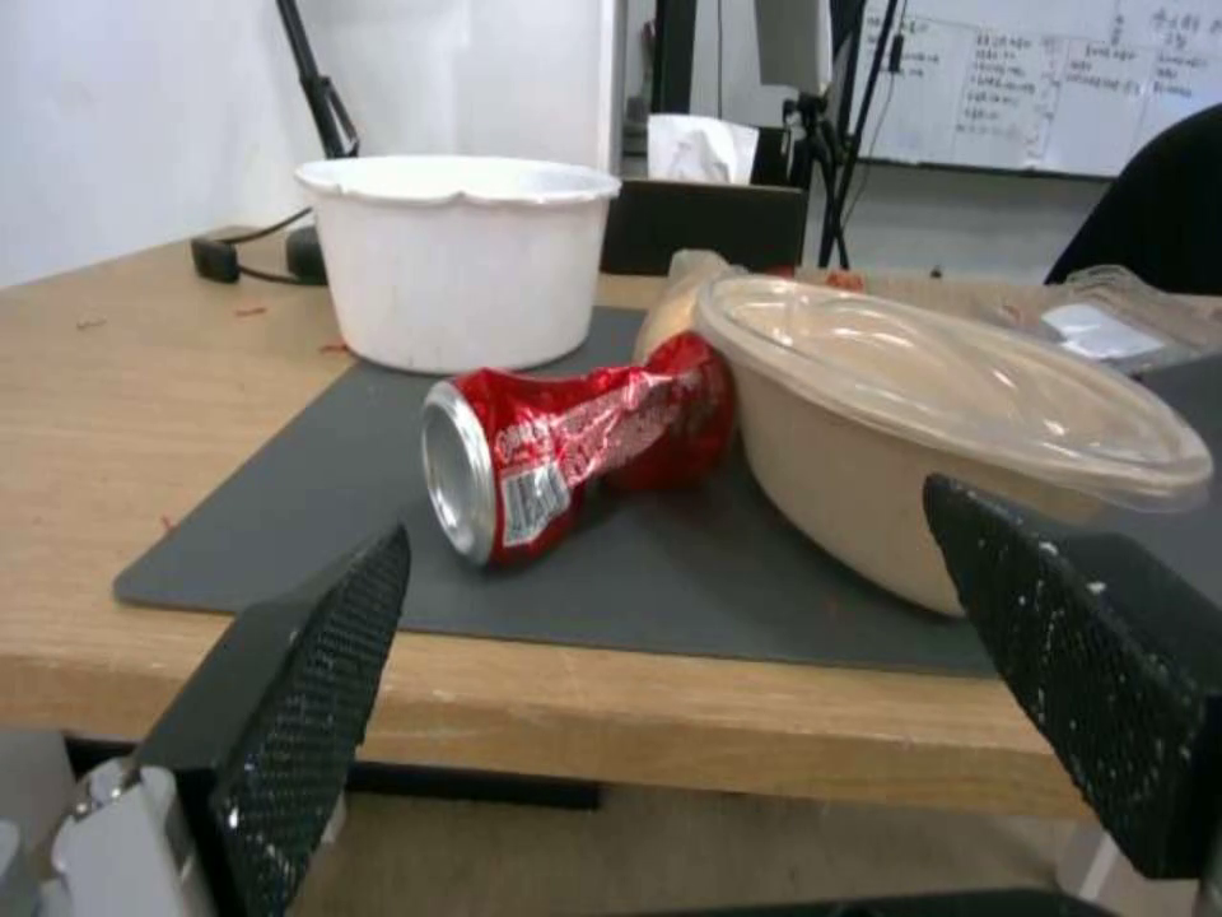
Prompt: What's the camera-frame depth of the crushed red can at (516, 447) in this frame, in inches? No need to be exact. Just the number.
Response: 9

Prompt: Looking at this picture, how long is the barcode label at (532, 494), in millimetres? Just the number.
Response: 27

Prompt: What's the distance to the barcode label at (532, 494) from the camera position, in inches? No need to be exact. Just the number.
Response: 9

